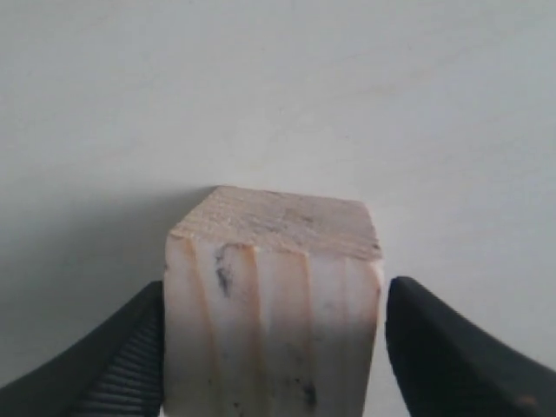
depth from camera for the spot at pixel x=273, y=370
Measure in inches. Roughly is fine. Estimated at 4 inches.
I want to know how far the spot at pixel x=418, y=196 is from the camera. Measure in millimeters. Close to 137 millimeters.
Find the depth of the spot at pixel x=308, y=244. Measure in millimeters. It's roughly 102 millimeters from the lens.
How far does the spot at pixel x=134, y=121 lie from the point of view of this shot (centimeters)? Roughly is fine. Roughly 14 centimeters.
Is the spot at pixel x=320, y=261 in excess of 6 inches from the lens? no
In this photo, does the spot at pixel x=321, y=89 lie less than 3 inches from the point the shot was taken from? no
